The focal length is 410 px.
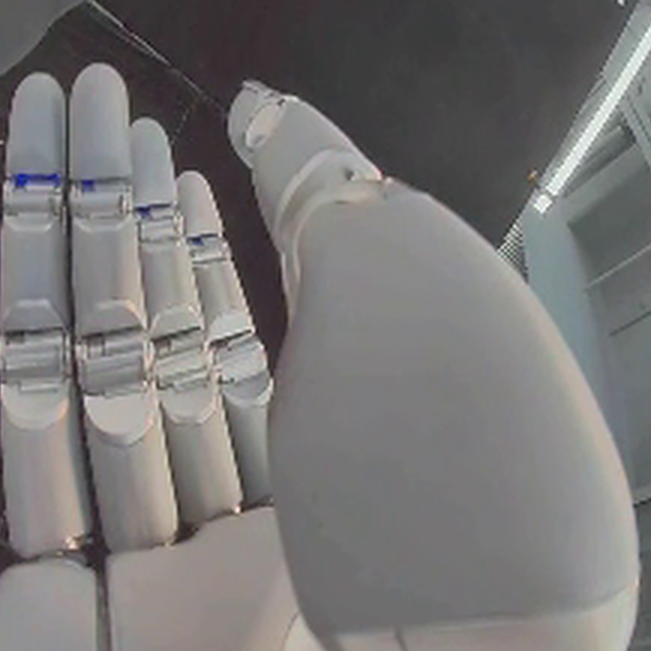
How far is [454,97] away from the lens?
1.033 metres

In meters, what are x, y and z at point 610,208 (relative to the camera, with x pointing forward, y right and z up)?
(2.601, 2.199, 0.658)

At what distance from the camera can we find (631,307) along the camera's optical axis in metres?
2.384

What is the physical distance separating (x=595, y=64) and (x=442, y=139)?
1.789 ft

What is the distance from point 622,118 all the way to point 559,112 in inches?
88.06

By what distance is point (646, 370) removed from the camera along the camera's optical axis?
220.2 cm

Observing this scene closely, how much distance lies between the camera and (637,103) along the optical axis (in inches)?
84.78

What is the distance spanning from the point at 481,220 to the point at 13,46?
4.113 feet

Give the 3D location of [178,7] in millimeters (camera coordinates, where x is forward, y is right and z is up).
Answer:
(857, -379, 645)

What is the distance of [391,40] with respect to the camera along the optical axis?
94.7cm

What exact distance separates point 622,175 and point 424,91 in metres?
2.580

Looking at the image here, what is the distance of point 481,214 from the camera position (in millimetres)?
1234

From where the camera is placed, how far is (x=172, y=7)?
856 mm

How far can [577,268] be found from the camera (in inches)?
103.85

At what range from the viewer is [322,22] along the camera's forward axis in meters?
0.913

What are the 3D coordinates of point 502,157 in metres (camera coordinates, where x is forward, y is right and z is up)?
(1.139, 0.554, 0.407)
